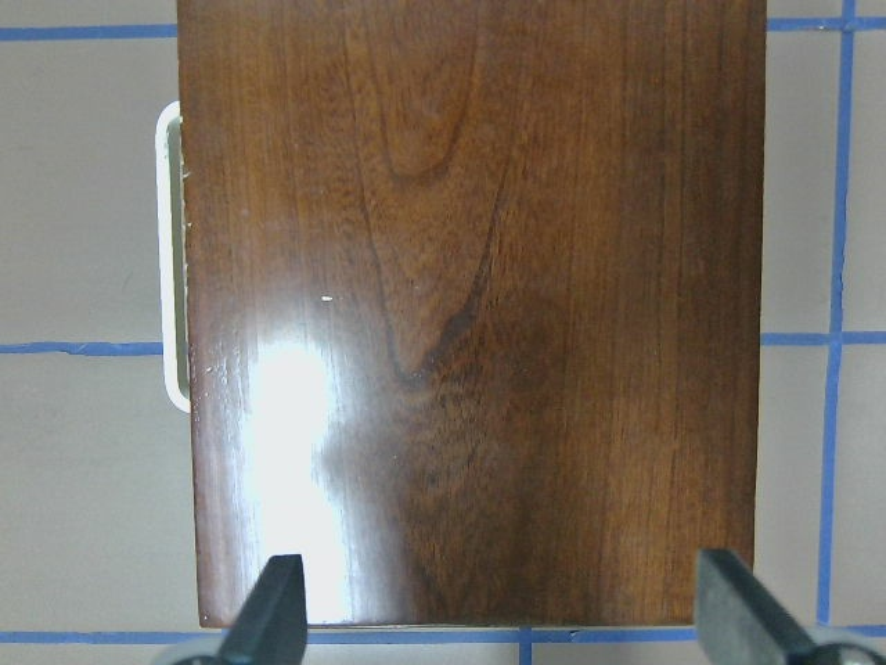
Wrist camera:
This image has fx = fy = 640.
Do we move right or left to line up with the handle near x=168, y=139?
left
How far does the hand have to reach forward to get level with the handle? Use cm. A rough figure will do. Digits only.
21
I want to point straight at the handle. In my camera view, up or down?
up
